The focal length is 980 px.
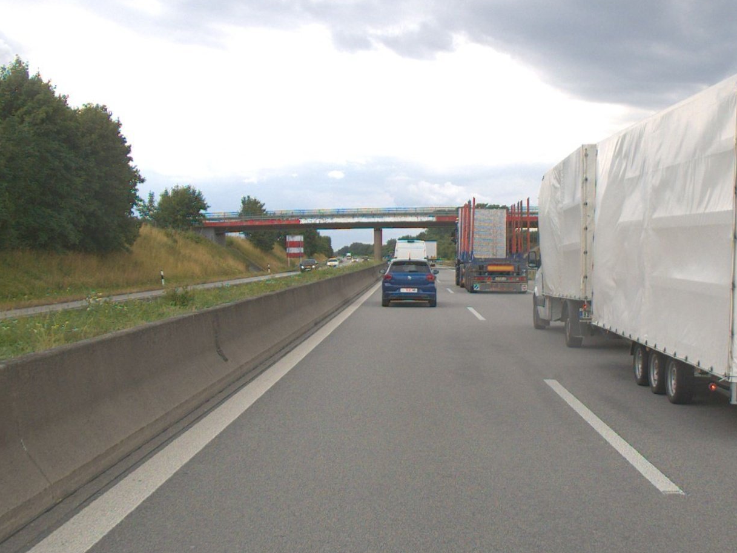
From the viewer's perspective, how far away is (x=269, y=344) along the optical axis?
14963 millimetres

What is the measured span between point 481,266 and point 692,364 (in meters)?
31.1

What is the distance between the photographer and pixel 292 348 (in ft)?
54.7

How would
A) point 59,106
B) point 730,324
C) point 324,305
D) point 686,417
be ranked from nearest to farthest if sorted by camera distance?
1. point 730,324
2. point 686,417
3. point 324,305
4. point 59,106

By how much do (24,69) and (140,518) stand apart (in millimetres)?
57942

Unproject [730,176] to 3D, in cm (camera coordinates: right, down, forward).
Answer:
(319, -84, 841)

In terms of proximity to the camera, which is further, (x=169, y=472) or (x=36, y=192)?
(x=36, y=192)

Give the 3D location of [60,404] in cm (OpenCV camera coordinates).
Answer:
(-207, 82, 676)

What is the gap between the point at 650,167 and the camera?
11.2 metres

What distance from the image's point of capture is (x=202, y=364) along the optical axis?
36.1 feet

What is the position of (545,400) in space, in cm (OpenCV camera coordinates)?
(191, 128, 1045)

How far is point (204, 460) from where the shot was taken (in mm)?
7585

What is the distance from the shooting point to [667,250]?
1040cm

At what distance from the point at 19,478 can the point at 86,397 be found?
4.97 ft

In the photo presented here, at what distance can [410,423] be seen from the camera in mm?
9131

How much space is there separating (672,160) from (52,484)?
704 centimetres

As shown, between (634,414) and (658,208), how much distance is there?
97.9 inches

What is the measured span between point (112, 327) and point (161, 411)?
1470 millimetres

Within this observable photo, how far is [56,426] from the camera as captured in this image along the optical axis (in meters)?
6.72

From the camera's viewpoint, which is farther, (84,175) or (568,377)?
(84,175)

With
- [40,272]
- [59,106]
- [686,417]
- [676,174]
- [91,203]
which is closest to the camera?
[686,417]

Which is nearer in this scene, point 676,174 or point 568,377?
point 676,174

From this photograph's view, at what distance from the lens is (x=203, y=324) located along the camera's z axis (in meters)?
11.5
